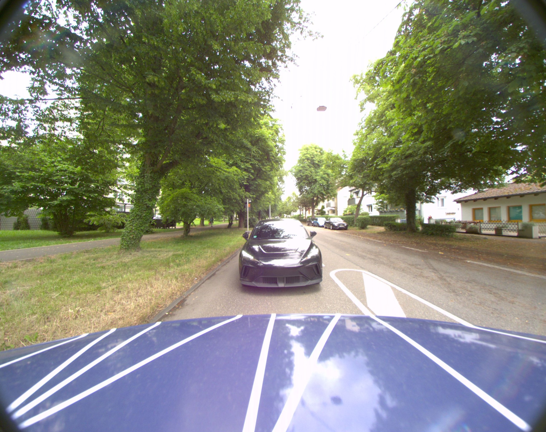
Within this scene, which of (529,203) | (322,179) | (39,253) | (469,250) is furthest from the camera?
(322,179)

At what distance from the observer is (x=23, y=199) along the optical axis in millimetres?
11700

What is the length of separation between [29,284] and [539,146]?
55.4ft

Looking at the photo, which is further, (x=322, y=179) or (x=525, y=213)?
(x=322, y=179)

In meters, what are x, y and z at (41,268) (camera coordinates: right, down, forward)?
(-6.88, 1.48, 5.67)

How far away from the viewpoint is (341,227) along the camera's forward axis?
2103 centimetres

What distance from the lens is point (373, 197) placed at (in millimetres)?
31050

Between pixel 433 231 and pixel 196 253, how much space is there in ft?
44.6

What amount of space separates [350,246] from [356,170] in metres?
8.39

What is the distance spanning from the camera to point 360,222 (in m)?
20.7

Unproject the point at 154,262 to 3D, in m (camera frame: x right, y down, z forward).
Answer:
(-3.87, 1.44, 6.19)

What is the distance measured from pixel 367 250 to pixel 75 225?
1908cm

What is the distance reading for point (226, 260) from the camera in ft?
23.9

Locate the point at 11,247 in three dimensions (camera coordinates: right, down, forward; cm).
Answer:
(-1225, 138, 896)

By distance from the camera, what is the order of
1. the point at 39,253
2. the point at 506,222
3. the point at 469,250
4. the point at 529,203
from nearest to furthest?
the point at 39,253, the point at 469,250, the point at 529,203, the point at 506,222

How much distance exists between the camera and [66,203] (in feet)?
42.1

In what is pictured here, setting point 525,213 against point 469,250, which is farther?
point 525,213

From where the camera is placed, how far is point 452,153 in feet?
33.9

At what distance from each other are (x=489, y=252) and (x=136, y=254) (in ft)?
46.0

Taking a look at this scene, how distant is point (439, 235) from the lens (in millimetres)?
11348

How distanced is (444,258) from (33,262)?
14.1 m

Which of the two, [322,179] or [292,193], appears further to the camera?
[292,193]

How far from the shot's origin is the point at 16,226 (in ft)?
53.3
